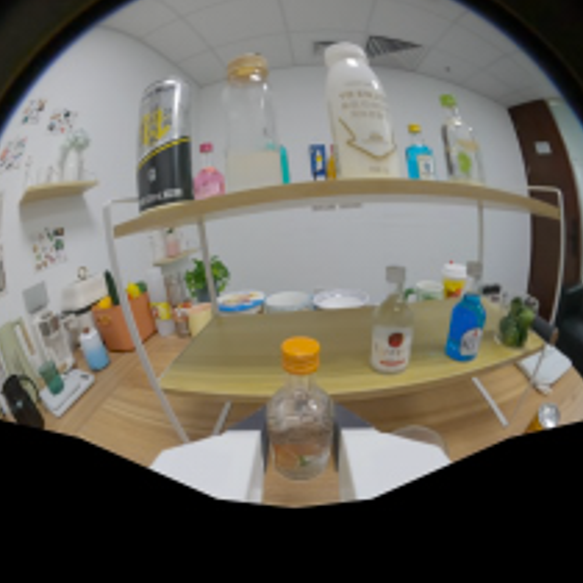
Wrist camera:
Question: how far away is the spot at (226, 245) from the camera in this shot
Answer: 2.03 metres

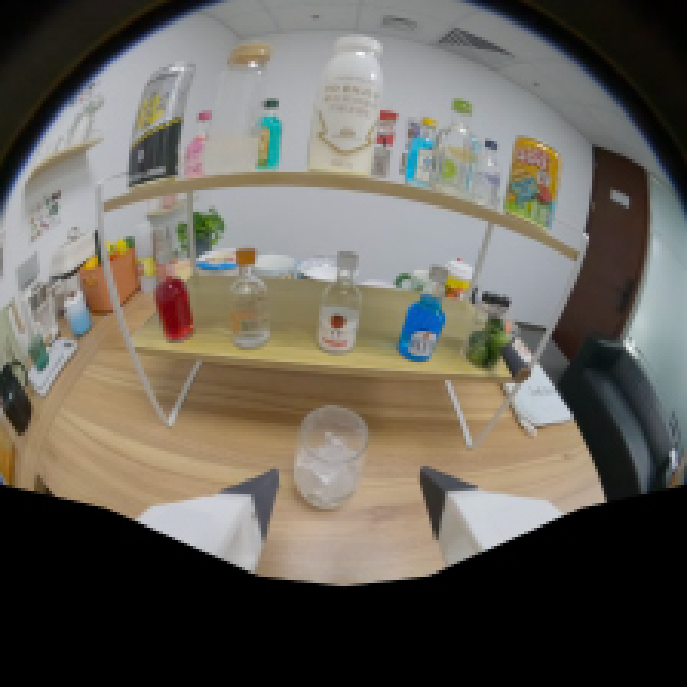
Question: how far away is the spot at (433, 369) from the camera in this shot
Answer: 0.27 metres

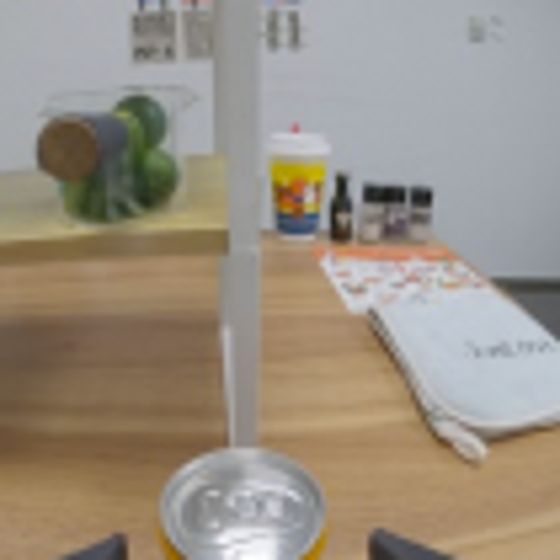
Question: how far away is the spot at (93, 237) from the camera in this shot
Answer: 0.17 metres

